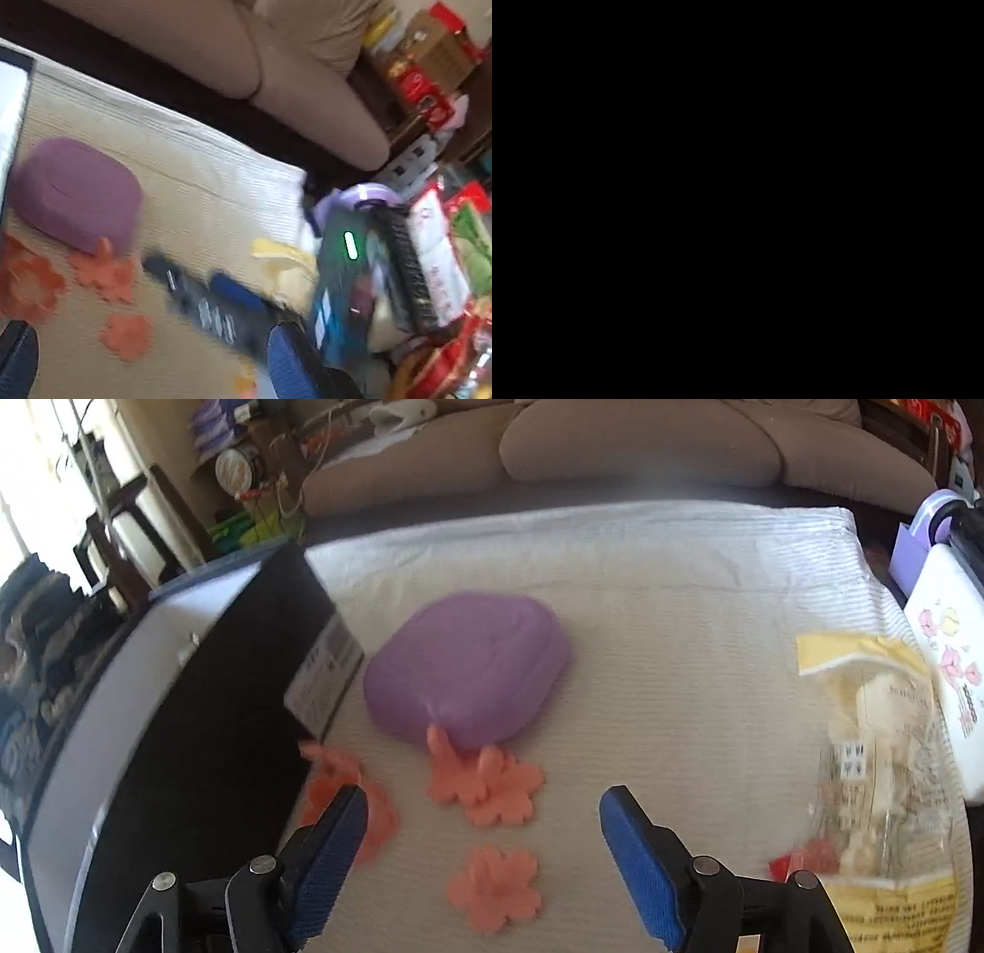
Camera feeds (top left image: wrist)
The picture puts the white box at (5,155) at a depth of 235 millimeters.
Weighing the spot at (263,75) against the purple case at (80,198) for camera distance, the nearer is the purple case at (80,198).
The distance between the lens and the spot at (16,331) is 99 millimeters.
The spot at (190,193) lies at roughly 536 millimeters from the camera.
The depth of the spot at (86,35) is 914 millimeters.
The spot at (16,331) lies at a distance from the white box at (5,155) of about 172 millimeters.
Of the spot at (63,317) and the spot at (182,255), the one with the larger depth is the spot at (182,255).
